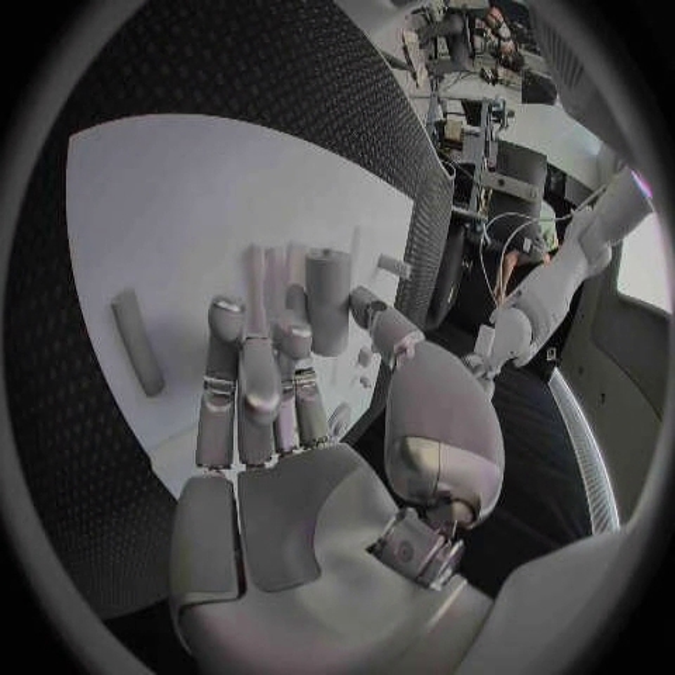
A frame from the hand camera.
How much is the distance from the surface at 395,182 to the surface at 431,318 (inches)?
48.0 inches.
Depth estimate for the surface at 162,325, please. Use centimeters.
8.7 centimeters.
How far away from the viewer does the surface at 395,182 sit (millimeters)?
223 millimeters.
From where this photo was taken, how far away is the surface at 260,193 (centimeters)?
10.7 centimeters.
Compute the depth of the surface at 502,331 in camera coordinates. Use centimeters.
28.3 centimeters.
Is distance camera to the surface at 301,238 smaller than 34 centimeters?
Yes.
